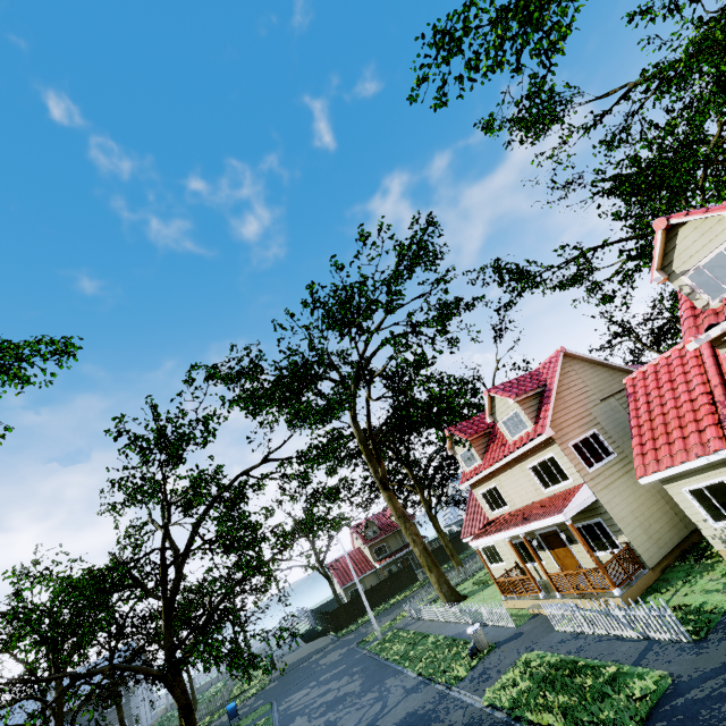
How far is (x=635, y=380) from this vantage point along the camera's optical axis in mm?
15797

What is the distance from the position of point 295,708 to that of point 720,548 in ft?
81.0

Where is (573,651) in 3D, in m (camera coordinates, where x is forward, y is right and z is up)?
(12.16, 7.05, -9.67)

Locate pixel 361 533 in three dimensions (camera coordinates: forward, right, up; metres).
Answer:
(52.56, -0.25, -24.72)

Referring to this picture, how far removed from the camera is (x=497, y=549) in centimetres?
2327

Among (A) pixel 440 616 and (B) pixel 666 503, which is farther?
(A) pixel 440 616

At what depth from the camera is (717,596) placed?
423 inches

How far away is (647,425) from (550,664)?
9145 mm

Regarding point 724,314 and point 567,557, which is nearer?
point 724,314

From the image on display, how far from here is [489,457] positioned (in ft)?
65.9

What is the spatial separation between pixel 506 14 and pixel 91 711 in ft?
70.3

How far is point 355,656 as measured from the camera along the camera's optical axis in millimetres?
27031

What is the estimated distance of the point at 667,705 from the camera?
26.9 feet

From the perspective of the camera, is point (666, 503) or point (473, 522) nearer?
point (666, 503)

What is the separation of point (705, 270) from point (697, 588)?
10016 millimetres

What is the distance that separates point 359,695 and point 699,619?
1657cm

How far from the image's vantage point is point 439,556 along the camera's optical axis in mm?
47031

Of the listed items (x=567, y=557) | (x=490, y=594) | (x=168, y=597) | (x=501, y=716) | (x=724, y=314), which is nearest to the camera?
(x=724, y=314)

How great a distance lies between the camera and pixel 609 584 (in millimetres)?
13273

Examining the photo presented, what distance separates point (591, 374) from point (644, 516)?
271 inches

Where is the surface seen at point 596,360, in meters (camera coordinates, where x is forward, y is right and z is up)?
(19.03, 12.22, 0.15)

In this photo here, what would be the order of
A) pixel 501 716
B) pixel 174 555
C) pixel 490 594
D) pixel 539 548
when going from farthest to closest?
pixel 490 594 > pixel 539 548 > pixel 174 555 > pixel 501 716

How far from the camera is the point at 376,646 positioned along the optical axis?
26.6 m
